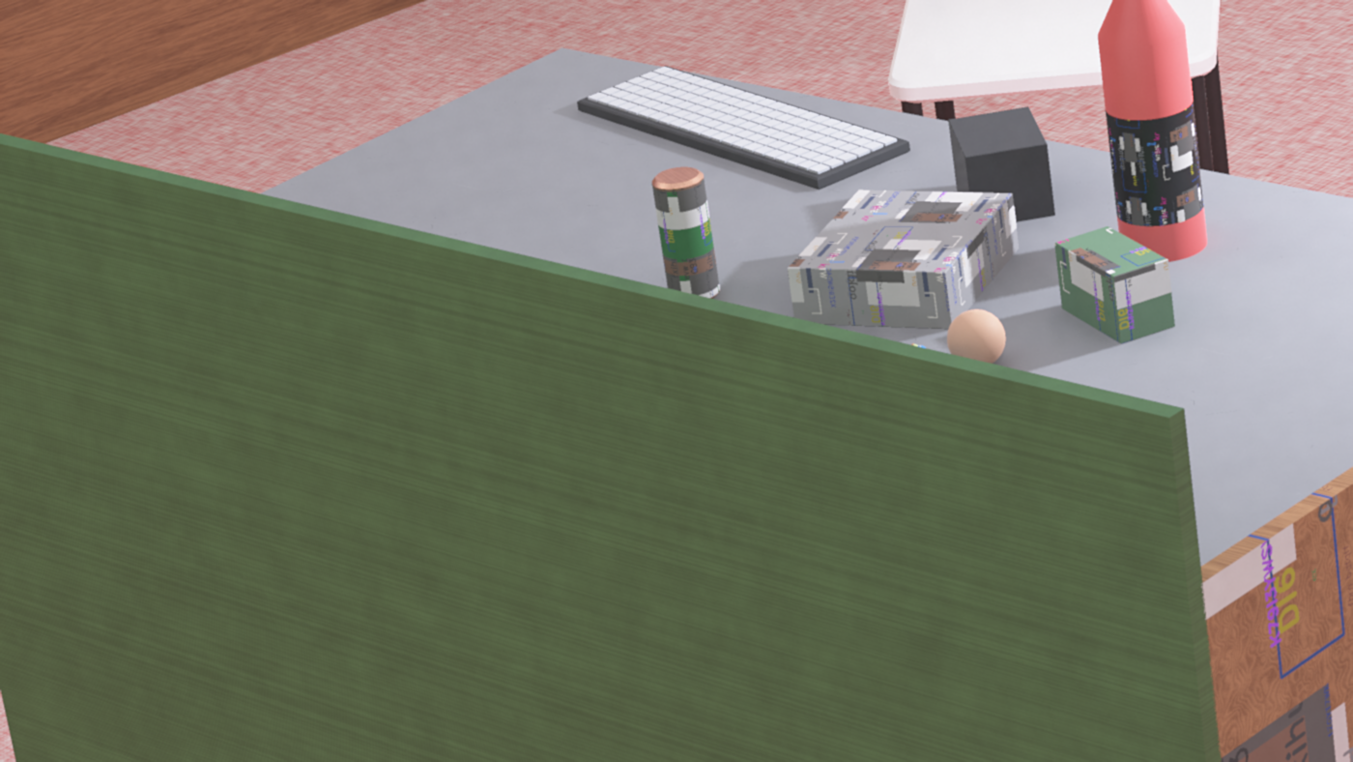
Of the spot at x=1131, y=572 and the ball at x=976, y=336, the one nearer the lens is the spot at x=1131, y=572.
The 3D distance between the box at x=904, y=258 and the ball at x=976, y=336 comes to 18 centimeters.
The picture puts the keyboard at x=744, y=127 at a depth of 538 centimeters.
